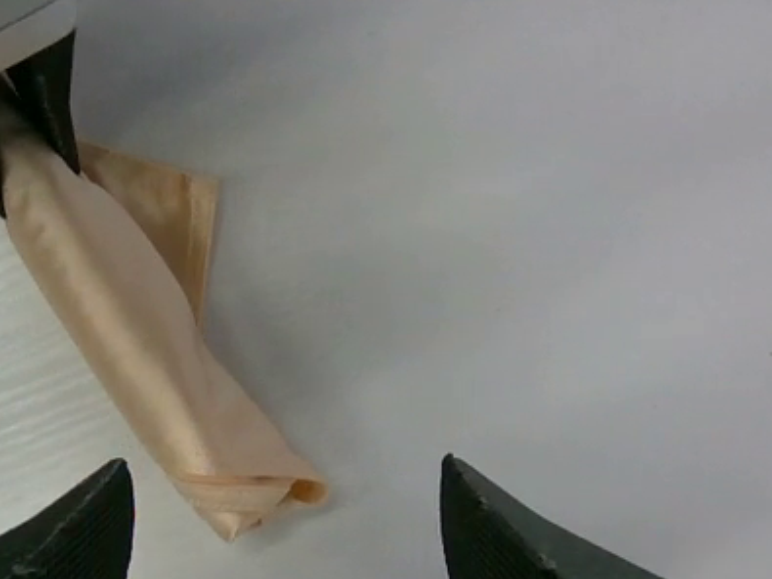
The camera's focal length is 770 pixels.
- Work out how far the cloth at (126, 298) is from the camera's viewpoint.
- About 9 inches
- What left-right shift would put the TCP in line with the cloth at (126, 298)?
- 2 inches to the left
